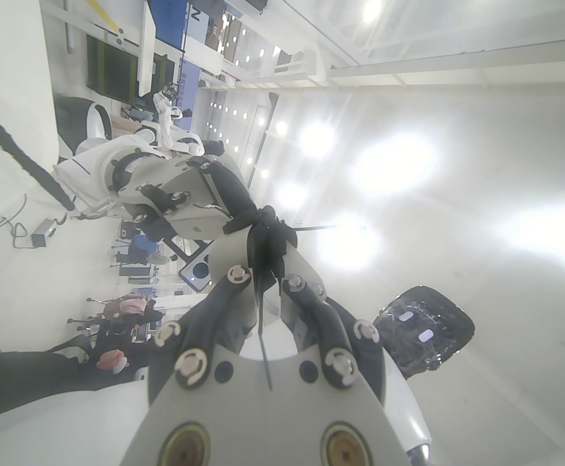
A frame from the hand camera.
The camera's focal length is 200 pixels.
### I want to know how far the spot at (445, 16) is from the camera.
3.214 m

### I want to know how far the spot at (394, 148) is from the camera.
3.673 m

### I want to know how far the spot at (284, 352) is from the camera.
0.339 m

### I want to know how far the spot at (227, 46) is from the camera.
5.664 m

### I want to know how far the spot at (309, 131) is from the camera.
5.014 m

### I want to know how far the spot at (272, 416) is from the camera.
0.052 m

